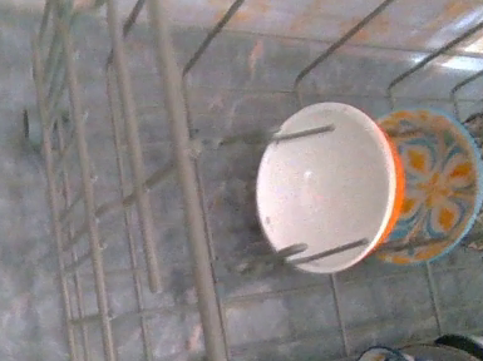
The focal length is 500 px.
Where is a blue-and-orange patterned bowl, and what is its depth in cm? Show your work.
Position in the image: (440, 157)
Opposite edges: (430, 260), (432, 110)
Size in pixels = √((432 − 430)² + (260 − 110)²) = 150 px
Real size ≈ 11.0 cm
Distance = focal length × real size ÷ size in pixels = 500 × 11.0 ÷ 150 = 36.7 cm
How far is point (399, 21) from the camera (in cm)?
47.9
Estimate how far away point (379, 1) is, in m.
0.445
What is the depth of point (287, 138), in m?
0.363
